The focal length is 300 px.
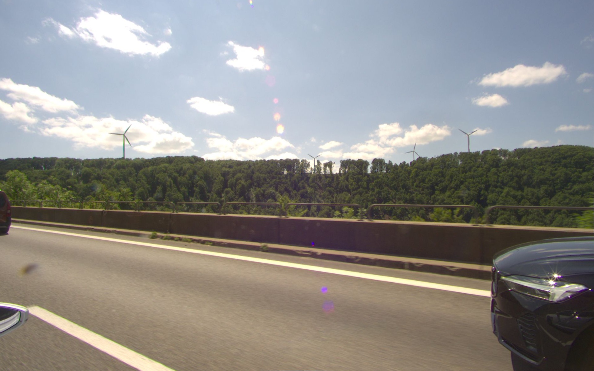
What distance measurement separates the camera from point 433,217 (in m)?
13.2

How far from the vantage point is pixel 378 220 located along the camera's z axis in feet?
25.1

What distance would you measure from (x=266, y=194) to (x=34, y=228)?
47.7 ft

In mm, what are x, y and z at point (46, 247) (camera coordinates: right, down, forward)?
(-7474, 1619, 9036)

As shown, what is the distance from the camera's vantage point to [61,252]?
807 centimetres

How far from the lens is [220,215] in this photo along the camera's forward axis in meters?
10.0

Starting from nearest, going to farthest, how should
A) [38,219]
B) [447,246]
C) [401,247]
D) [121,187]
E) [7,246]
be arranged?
[447,246], [401,247], [7,246], [38,219], [121,187]

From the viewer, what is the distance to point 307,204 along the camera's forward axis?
332 inches

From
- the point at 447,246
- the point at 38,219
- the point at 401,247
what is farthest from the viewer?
the point at 38,219

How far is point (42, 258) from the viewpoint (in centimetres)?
747

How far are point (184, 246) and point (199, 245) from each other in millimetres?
418

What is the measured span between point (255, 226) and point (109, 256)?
3.83 metres

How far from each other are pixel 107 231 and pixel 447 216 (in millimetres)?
14281

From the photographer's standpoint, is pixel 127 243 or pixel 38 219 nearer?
pixel 127 243

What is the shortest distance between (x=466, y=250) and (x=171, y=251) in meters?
7.22

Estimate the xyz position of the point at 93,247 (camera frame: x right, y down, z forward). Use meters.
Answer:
(-5.95, 1.58, 8.85)

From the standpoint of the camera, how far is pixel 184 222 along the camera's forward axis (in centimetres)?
1094

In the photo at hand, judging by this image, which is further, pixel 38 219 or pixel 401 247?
pixel 38 219

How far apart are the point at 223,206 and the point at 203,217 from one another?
2.76 feet

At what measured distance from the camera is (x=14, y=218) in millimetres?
12320

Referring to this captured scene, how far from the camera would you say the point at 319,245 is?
26.3 ft

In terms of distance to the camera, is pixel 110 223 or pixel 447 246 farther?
pixel 110 223

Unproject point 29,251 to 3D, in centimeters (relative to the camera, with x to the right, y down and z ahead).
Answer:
(-730, 158, 828)
